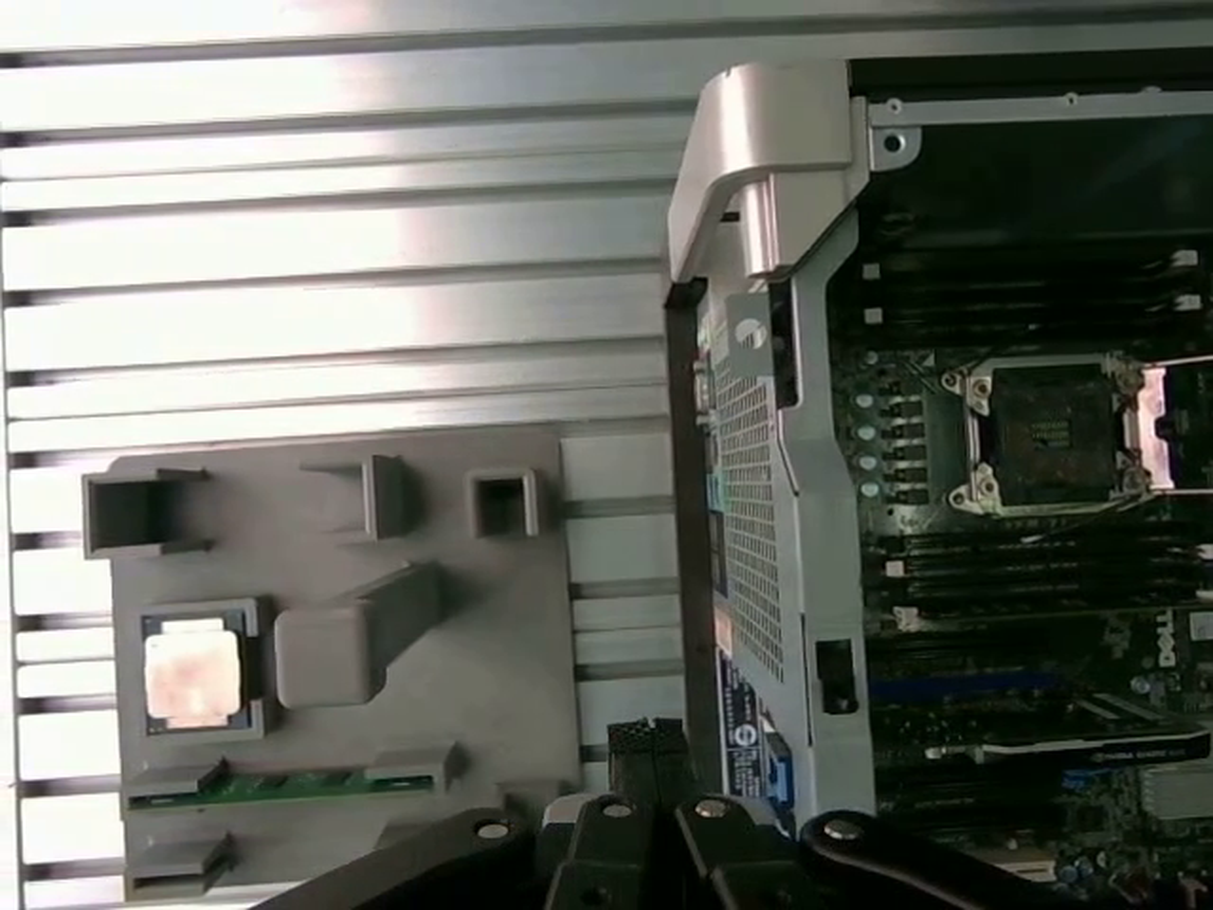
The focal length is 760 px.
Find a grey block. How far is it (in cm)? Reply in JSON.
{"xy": [338, 645], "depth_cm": 22.2}
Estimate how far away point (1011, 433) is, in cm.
35.2
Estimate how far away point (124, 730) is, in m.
0.356
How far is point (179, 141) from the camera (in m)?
0.372
